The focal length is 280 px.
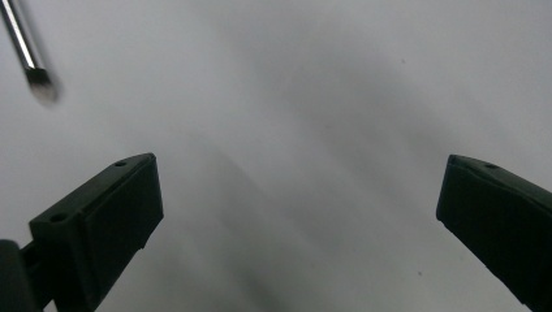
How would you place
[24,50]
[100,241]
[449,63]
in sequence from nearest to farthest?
1. [100,241]
2. [24,50]
3. [449,63]

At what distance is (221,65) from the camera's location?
0.127 meters

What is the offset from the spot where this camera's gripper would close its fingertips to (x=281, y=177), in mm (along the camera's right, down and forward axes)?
(-6, 4, 19)

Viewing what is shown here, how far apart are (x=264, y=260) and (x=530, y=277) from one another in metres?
0.096

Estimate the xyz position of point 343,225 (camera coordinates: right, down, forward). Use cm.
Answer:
(3.2, 3.4, 13.6)

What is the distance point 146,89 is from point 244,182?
0.060 metres

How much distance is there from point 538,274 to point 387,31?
113 millimetres

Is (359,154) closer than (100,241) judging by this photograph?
No

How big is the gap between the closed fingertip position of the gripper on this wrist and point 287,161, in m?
0.020

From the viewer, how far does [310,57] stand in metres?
0.131

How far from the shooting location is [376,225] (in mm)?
137

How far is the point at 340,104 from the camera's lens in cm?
13.3

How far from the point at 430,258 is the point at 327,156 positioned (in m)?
0.074

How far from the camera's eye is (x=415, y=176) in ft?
0.455

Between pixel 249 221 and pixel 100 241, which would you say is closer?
pixel 100 241

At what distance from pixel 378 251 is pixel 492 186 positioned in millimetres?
81

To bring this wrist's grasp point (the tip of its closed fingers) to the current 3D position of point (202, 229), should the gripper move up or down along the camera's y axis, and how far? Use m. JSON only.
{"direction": "down", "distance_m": 0.027}

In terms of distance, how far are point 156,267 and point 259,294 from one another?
4.9cm

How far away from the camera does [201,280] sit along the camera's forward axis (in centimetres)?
13.0

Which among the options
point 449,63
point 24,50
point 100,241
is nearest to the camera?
point 100,241

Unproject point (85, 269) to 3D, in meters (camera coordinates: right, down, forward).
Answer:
(-0.040, 0.024, 0.059)

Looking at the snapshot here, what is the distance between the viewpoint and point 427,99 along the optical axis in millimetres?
138

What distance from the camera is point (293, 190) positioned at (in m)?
0.133

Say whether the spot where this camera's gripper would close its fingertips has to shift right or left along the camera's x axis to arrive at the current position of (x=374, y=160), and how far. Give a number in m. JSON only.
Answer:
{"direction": "right", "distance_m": 0.039}

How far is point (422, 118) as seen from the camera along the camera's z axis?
13.8 centimetres

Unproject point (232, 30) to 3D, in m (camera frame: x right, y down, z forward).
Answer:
(-0.019, -0.056, 0.127)
